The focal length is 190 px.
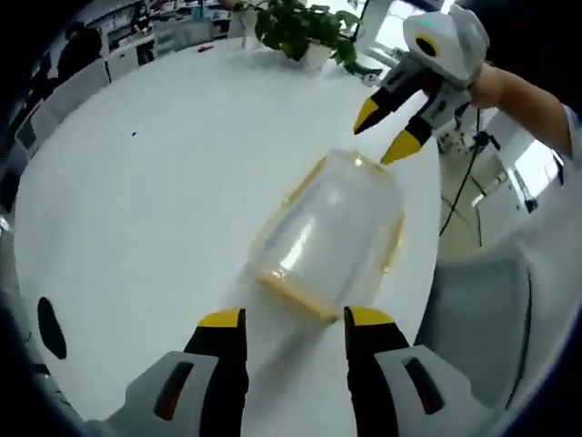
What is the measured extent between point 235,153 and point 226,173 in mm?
42

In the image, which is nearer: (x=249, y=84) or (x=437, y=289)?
(x=437, y=289)

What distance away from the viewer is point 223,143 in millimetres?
274

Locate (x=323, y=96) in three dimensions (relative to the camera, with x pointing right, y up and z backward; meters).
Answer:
(0.073, 0.325, -0.429)

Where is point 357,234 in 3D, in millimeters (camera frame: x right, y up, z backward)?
(84, -20, -252)

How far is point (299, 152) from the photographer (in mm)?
299

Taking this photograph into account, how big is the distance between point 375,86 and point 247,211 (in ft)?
2.46

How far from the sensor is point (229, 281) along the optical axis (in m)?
0.19

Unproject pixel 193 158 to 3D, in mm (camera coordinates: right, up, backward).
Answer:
(-152, 90, -248)

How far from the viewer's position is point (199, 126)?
28.3 cm

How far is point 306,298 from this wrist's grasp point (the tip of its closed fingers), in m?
0.08

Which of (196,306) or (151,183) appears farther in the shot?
(151,183)

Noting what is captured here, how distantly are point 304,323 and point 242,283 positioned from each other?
0.257ft

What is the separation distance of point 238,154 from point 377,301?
282mm

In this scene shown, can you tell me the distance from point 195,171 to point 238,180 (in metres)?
0.07

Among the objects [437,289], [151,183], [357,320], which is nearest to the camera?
[357,320]

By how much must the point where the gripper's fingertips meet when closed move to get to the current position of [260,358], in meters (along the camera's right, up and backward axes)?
(-0.033, -0.090, -0.033)

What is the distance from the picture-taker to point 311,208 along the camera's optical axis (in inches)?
9.99

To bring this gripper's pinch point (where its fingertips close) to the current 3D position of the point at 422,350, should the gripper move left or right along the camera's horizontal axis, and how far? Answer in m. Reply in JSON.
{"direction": "right", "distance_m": 0.051}

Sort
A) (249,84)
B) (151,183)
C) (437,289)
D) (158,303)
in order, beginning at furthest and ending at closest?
(249,84)
(437,289)
(151,183)
(158,303)

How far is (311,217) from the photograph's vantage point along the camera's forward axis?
247 mm

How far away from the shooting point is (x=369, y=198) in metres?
0.29

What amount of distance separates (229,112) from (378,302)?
1.322ft

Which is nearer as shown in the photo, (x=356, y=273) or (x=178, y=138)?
(x=356, y=273)

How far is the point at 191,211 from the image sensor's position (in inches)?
8.36

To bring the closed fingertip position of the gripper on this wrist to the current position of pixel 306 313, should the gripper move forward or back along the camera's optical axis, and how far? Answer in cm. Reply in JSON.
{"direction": "forward", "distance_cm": 6.6}

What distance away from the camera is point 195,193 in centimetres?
22.4
